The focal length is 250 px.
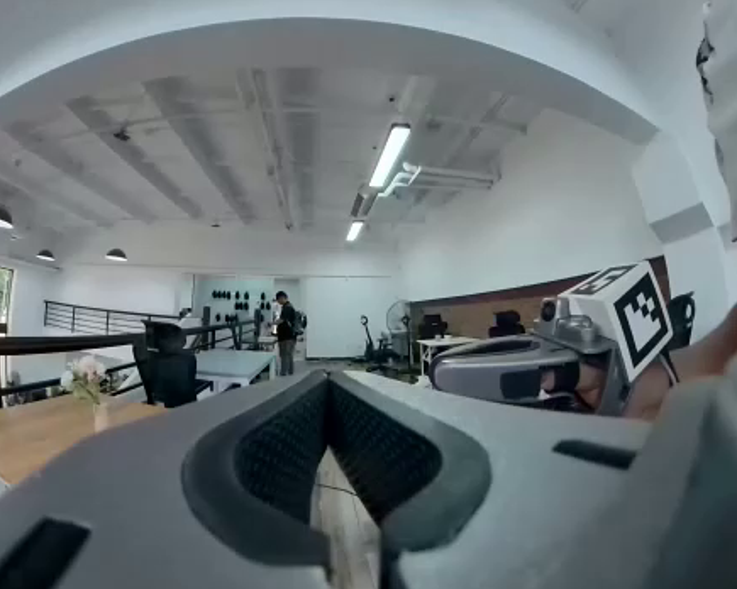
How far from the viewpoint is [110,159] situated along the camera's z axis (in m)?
2.647

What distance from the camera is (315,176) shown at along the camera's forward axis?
3957 mm

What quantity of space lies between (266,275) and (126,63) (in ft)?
18.059

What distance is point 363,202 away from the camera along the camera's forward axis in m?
3.593

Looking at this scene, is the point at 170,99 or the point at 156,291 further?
the point at 156,291

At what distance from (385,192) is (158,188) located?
174.48 inches

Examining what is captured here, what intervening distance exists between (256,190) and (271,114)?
2527mm

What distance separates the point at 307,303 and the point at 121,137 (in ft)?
16.033

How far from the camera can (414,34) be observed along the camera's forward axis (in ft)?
2.030

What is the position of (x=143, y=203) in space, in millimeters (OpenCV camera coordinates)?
(-5411, -2034, 4431)

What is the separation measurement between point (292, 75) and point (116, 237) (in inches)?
258.91

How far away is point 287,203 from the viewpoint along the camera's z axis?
14.822ft

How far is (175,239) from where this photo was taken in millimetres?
5130

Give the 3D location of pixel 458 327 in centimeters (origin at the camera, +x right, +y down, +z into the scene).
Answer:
(154.2, 58.5, 445.9)

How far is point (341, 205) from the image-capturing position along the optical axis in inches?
201.86

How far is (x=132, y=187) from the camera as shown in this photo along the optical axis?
3.655m

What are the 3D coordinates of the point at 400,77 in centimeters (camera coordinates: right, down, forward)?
(40.6, -208.1, 196.8)

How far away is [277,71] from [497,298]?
380.9 centimetres

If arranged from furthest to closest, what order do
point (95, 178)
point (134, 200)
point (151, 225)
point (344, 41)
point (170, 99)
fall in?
point (151, 225) → point (134, 200) → point (95, 178) → point (170, 99) → point (344, 41)

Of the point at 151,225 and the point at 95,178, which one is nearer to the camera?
the point at 95,178

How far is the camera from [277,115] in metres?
2.312

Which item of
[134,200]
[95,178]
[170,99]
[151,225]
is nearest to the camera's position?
[170,99]
